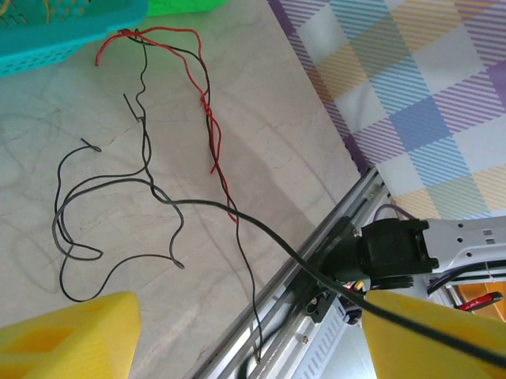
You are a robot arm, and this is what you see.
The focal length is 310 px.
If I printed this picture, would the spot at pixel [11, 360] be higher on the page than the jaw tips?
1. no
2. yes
1

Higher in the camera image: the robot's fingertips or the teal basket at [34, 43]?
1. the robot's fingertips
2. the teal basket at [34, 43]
2

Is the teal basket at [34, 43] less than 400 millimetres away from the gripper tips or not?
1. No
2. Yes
2

